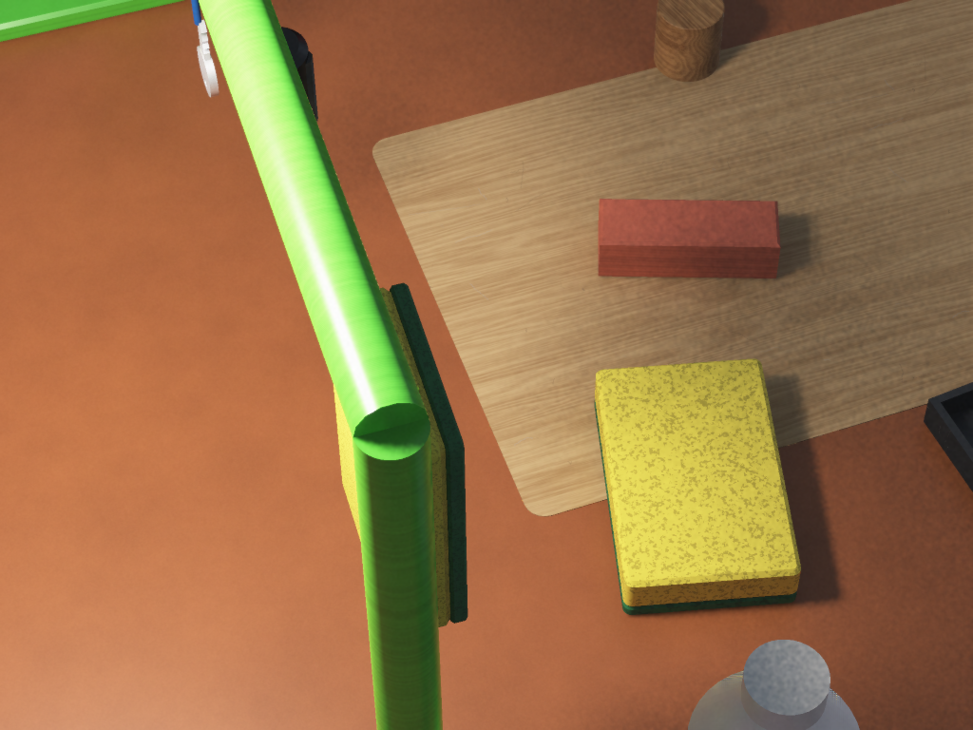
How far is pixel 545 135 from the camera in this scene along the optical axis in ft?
3.963

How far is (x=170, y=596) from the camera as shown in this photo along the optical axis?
104.8cm

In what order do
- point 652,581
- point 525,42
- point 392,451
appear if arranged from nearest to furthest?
point 392,451, point 652,581, point 525,42

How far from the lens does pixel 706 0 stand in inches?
47.70

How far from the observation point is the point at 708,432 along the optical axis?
1.067 metres

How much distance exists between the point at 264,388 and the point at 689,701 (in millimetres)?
247

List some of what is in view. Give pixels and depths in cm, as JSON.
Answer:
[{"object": "block", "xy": [688, 239], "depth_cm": 113.3}, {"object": "sponge", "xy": [695, 488], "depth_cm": 105.0}]

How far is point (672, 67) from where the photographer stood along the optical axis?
1.224 metres

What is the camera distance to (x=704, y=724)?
87.5 cm

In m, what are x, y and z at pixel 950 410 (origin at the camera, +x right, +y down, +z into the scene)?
(0.208, 0.020, 1.096)

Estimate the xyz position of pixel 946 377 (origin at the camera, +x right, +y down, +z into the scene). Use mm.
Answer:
(210, 6, 1116)

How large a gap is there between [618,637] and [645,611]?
0.016 metres

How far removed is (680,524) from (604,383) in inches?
3.17

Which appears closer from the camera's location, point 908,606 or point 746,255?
point 908,606

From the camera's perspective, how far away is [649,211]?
1144 mm

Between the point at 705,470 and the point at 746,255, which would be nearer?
the point at 705,470

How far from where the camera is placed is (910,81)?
1.229 m

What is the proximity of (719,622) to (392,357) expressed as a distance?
34.1 centimetres
